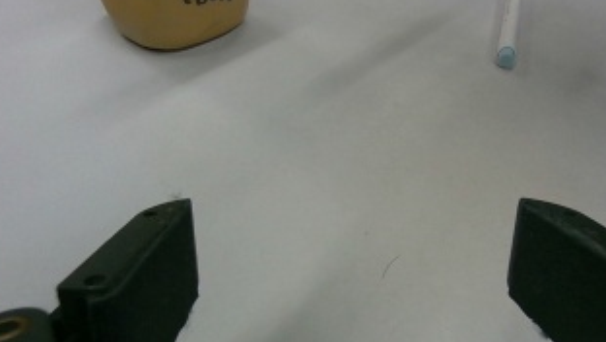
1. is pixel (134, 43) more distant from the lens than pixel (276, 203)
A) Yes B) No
A
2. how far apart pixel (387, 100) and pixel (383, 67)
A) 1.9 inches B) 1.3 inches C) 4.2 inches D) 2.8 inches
B
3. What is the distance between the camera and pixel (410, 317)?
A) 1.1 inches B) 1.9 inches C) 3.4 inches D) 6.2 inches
D
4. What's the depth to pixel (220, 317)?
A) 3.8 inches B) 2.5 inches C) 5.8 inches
C
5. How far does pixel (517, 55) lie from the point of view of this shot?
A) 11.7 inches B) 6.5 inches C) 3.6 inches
A
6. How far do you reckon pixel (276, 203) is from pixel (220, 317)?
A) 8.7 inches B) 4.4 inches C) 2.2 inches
C
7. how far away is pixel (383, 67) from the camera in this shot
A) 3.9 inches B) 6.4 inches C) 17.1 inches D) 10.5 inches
D
